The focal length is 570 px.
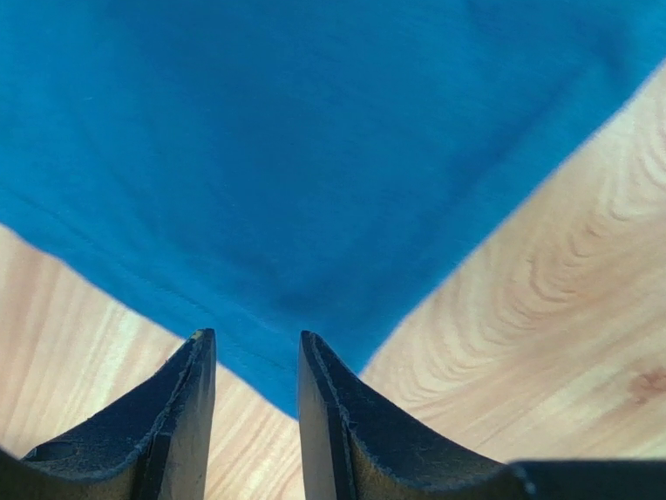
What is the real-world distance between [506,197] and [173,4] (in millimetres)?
101

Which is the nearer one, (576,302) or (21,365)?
(576,302)

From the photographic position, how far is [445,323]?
185mm

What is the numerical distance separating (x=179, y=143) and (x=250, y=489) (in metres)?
0.16

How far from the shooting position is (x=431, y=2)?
0.14m

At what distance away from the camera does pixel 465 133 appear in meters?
0.15

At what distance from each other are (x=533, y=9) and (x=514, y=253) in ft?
0.21

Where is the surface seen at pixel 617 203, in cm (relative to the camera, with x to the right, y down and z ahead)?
(7.3, -1.2, 15.8)

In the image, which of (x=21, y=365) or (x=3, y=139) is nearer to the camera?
(x=3, y=139)

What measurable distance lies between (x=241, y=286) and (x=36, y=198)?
7.6 cm

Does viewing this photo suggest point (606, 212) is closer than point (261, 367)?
Yes

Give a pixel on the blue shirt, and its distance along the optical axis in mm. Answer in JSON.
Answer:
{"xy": [219, 130], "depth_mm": 161}

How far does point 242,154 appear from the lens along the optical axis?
0.16 m

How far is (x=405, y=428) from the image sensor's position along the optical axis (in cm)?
8.7

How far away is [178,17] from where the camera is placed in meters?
0.15

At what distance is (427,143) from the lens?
0.15 metres

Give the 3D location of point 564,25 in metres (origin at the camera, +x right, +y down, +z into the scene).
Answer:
(0.052, -0.050, 0.137)

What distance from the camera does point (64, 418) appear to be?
0.24 m
